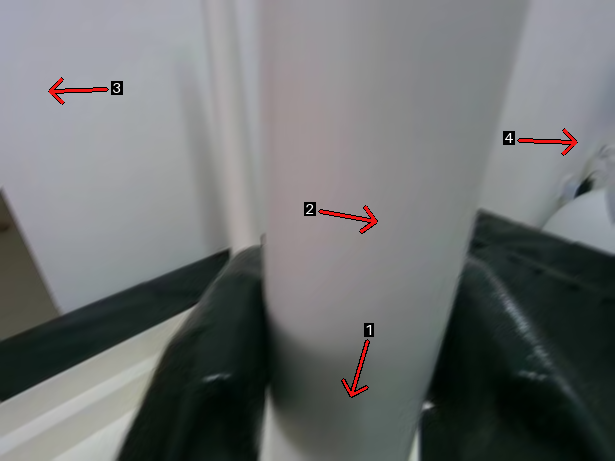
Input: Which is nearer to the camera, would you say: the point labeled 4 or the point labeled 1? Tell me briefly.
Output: Should be the point labeled 1.
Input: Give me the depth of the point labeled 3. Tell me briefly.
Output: 36.8 centimeters.
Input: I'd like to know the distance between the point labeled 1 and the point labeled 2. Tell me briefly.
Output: Close to 3.0 centimeters.
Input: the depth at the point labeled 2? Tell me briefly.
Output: 5.5 centimeters from the camera.
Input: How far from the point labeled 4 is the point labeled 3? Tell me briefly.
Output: Looks like 97.7 centimeters.
